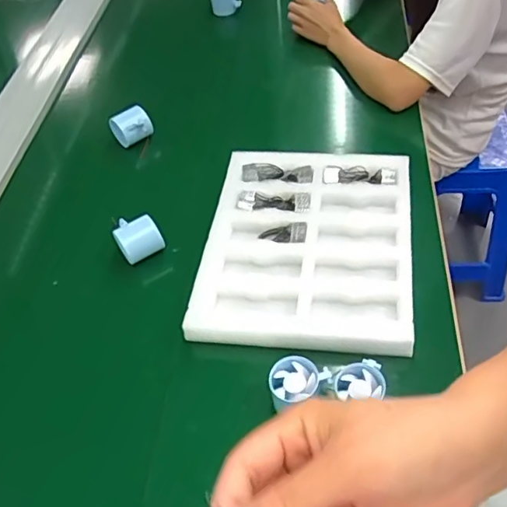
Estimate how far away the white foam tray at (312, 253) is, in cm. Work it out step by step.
Endpoints: (183, 318), (414, 317)
Real size ≈ 31.7 cm
Size in the image = √((414 − 183)² + (318 − 317)²) = 231 px
Focal length ≈ 550 px
Depth = focal length × real size ÷ size in the image = 550 × 31.7 ÷ 231 = 75.5 cm
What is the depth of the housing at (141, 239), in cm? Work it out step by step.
Endpoints: (120, 218), (143, 259)
Real size ≈ 6.8 cm
Size in the image = √((143 − 120)² + (259 − 218)²) = 47 px
Depth = focal length × real size ÷ size in the image = 550 × 6.8 ÷ 47 = 79.6 cm
